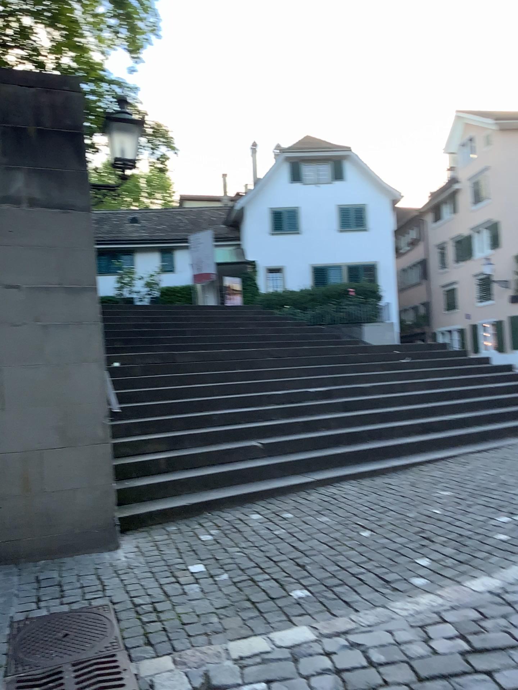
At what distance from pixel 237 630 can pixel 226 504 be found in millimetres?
1966

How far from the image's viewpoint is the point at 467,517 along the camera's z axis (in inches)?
164

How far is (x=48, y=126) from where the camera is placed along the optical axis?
4.22 meters

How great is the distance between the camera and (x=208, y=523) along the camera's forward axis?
443 cm

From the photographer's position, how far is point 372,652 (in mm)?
2541

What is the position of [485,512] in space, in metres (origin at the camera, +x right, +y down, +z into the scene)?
(1.68, 1.29, 4.22)

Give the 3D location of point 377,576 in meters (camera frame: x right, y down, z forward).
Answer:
(0.71, 1.42, 3.39)

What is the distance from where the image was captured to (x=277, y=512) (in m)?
4.57

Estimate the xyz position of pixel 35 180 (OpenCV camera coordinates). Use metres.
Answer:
(-1.62, -1.14, 4.16)

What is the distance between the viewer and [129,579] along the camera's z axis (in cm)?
348

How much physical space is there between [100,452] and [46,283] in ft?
4.21

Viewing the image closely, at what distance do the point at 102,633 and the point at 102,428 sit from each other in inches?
62.6

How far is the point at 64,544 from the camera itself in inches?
156

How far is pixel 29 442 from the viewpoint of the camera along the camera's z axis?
398cm

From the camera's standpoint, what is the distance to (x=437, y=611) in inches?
114

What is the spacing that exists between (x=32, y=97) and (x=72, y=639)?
141 inches

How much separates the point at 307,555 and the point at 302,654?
1193 mm
